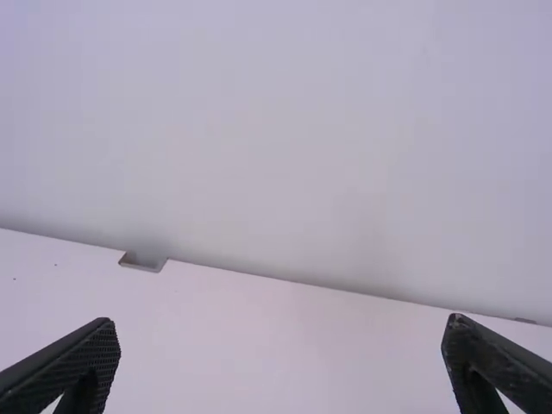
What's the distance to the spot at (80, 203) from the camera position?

roughly 20.1 in

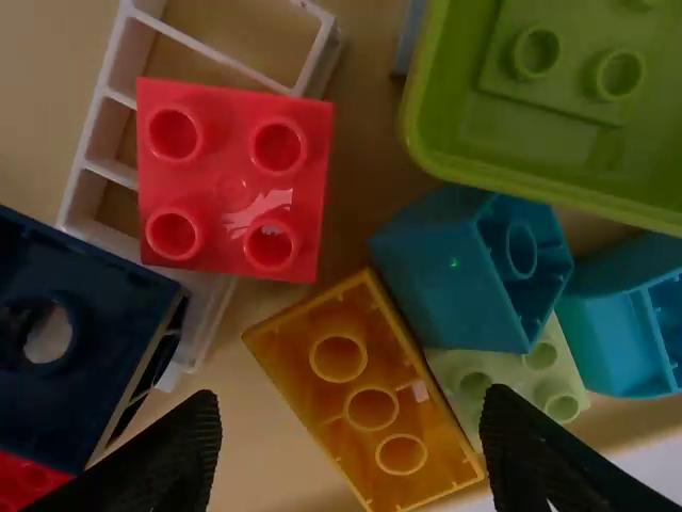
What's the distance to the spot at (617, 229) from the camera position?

roughly 4.3 in

